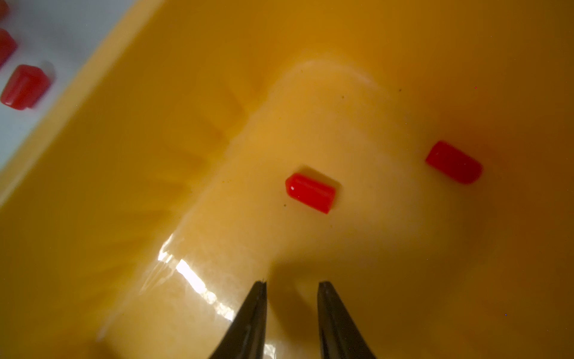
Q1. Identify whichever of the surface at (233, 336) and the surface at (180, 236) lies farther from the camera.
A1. the surface at (180, 236)

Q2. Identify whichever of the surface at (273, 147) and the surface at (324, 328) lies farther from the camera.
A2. the surface at (273, 147)

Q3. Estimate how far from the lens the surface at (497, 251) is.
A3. approximately 4.0 inches

